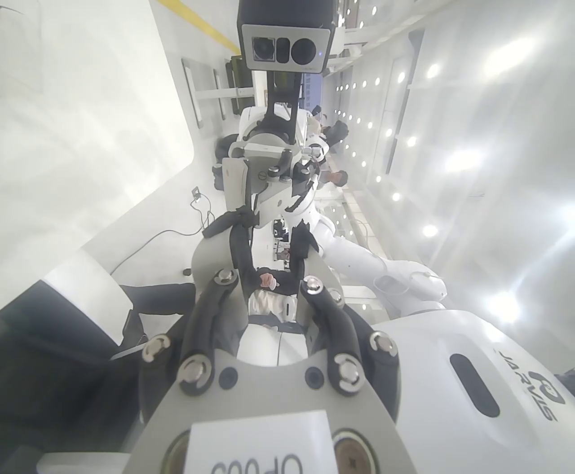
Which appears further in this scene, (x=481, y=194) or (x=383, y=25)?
(x=383, y=25)

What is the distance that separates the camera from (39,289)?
0.478 metres

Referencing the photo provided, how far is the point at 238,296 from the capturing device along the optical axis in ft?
0.297

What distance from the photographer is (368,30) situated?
189.93 inches

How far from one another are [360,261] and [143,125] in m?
0.558

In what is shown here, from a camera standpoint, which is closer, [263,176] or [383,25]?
[263,176]

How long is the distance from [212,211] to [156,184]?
1.788m

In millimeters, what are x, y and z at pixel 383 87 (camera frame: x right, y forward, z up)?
(2979, 5554, 4111)

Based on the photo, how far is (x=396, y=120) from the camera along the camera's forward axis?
5179mm

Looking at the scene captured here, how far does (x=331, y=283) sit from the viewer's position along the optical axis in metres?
0.100

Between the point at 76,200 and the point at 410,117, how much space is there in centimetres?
630.4

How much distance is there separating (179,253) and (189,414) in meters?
1.731

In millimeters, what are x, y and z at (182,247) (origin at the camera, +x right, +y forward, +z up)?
(-769, 1638, -95)

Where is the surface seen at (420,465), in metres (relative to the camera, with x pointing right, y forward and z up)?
(0.168, 0.234, -0.269)

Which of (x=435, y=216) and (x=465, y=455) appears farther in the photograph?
(x=435, y=216)

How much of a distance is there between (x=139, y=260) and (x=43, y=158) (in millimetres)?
1149

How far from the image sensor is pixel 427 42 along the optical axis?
167.02 inches

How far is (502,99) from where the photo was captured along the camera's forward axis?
316.0cm

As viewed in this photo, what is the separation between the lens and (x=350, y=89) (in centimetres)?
606.9

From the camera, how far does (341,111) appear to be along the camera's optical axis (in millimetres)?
6235

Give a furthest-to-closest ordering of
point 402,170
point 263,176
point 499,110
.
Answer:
point 402,170 → point 499,110 → point 263,176

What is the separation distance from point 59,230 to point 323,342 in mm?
343

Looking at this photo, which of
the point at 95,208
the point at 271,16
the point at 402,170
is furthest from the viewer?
the point at 402,170
